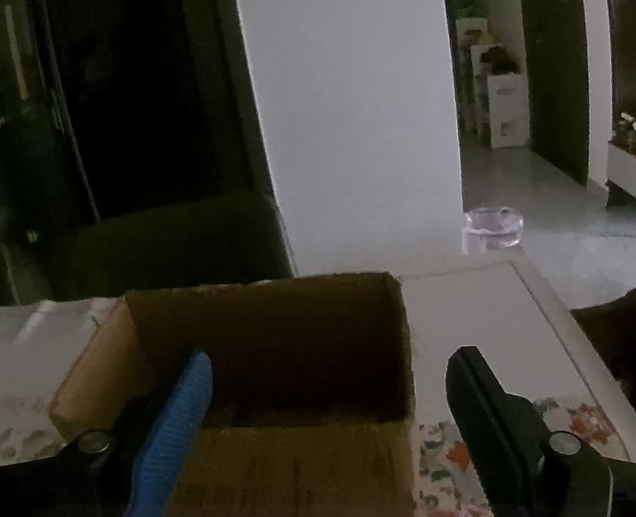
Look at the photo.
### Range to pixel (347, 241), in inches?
57.6 in

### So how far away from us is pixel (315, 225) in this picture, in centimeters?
143.2 cm

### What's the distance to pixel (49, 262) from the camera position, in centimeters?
167.5 cm

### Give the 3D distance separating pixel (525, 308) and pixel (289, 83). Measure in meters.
0.979 m

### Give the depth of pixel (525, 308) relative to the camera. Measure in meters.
0.483 m

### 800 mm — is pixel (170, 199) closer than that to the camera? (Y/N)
N

